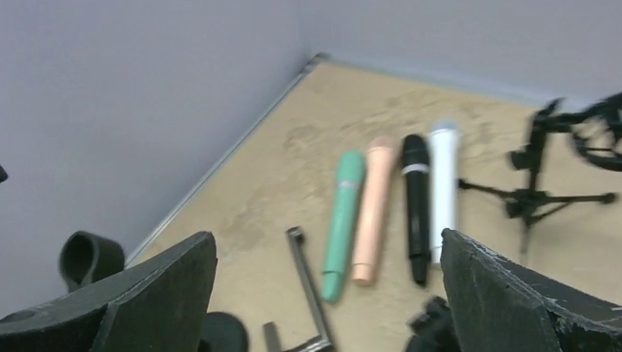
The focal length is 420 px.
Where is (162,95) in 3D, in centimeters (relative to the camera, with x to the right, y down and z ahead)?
(-25.6, -13.8, 73.2)

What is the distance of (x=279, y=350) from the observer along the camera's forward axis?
0.512 m

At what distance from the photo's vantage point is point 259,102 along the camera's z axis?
35.13 inches

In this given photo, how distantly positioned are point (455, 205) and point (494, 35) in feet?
0.916

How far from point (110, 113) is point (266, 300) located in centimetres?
38.9

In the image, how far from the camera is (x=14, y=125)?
587 millimetres

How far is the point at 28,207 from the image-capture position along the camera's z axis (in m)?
0.627

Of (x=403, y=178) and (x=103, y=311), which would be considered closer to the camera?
(x=103, y=311)

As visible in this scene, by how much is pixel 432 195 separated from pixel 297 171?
0.247 meters

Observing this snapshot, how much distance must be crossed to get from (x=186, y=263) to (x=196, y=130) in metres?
0.716

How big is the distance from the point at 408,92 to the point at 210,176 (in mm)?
405

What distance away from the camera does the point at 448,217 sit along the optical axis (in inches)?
21.11

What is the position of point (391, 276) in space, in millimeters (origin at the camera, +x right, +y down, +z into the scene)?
(107, 132, 538)

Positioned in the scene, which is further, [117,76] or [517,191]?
[117,76]

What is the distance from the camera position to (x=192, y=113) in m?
0.783

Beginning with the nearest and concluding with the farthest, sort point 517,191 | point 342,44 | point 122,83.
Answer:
point 517,191, point 122,83, point 342,44

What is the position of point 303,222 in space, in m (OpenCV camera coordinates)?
(-0.010, 0.073, 0.640)

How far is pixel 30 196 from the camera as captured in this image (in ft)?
2.050

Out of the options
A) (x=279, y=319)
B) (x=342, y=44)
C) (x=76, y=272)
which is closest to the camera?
(x=76, y=272)

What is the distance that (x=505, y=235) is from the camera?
1.708 ft

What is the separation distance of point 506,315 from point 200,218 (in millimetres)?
670

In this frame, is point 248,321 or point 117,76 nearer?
point 248,321

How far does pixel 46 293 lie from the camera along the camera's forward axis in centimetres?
68.3
